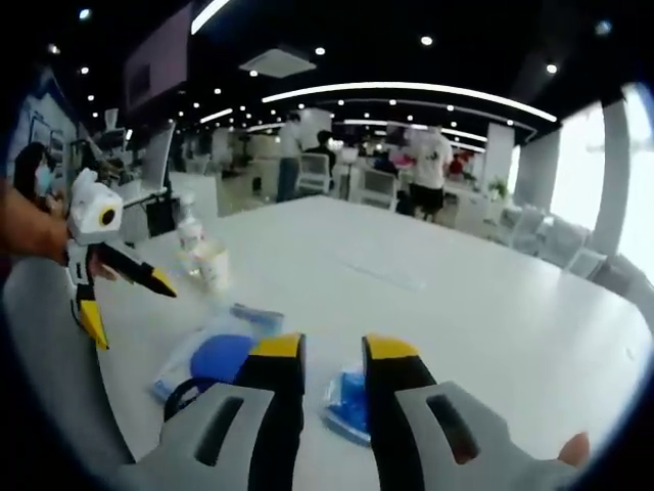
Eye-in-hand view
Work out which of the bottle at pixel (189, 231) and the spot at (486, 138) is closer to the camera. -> The bottle at pixel (189, 231) is closer.
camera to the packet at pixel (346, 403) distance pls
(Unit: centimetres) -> It's 19.4 centimetres away.
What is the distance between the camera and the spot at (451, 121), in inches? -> Estimated at 158.3 inches.
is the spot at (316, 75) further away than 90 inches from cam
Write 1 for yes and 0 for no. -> 1
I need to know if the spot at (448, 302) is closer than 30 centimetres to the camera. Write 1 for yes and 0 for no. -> 0
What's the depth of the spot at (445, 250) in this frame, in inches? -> The spot at (445, 250) sits about 26.5 inches away.
